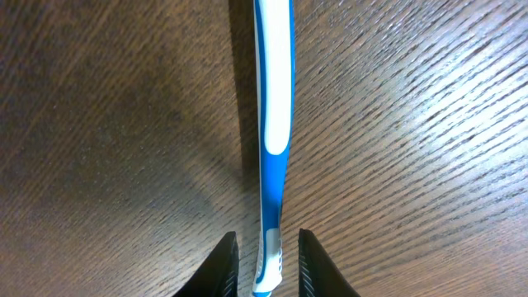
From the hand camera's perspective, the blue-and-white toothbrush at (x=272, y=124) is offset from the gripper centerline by 1.8 in up.
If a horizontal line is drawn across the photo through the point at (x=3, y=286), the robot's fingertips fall above it.
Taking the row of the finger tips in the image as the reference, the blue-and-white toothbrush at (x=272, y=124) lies above it.
